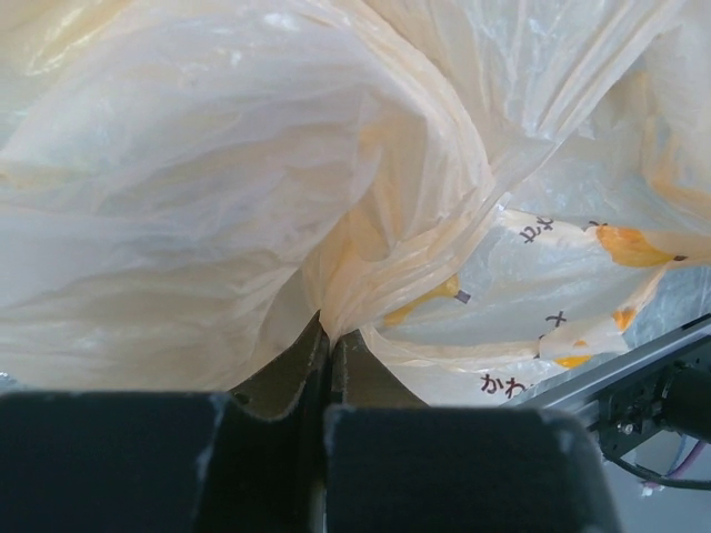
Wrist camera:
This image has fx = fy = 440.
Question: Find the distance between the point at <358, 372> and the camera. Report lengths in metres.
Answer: 0.092

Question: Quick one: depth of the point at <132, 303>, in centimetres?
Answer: 18.1

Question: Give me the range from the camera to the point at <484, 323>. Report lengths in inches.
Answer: 7.8

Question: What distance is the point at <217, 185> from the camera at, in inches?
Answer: 7.2

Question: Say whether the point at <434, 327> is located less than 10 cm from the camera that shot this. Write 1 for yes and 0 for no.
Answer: 0

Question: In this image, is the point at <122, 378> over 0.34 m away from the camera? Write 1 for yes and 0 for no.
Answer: 0

